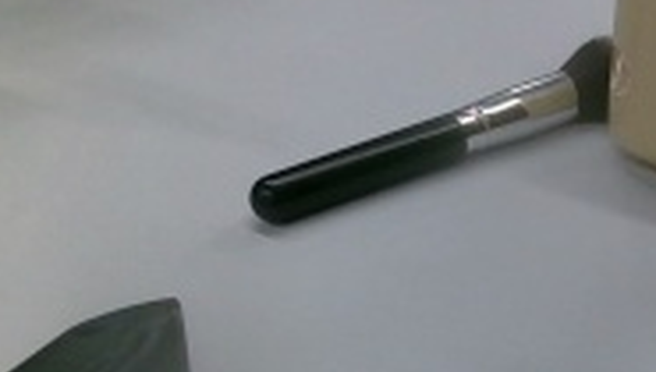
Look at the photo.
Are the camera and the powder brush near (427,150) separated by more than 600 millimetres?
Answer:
Nope.
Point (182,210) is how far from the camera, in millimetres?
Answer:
291 millimetres.
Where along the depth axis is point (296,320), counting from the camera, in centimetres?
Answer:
23.3 centimetres.
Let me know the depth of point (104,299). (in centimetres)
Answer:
25.6 centimetres.
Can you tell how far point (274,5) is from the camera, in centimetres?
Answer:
44.6 centimetres.
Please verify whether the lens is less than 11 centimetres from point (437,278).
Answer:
Nope.
